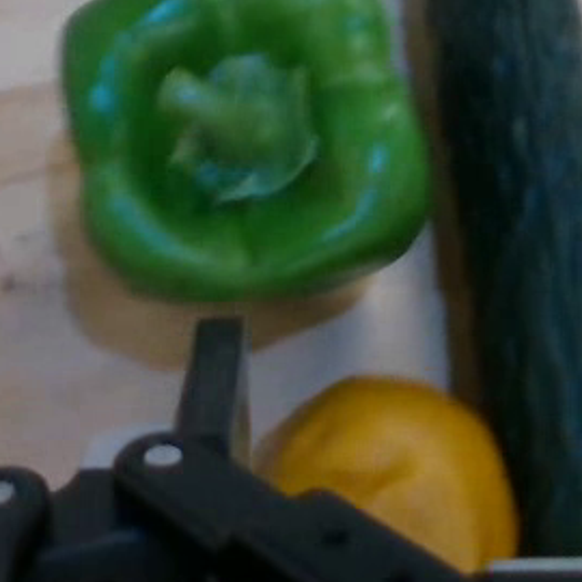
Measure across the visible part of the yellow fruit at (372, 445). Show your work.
Actual size ≈ 4.8 cm
Edges: (296, 412), (513, 508)
Size in pixels = sqrt((513 - 296)^2 + (508 - 412)^2) = 237 px
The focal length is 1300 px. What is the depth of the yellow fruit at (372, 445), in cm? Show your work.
Distance = focal length * actual size / size in pixels = 1300 * 4.8 / 237 = 26.3 cm
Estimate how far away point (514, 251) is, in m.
0.28
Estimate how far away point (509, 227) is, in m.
0.28
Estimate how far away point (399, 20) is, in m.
0.34
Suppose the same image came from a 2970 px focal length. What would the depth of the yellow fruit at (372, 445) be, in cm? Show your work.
Distance = focal length * actual size / size in pixels = 2970 * 4.8 / 237 = 60.2 cm
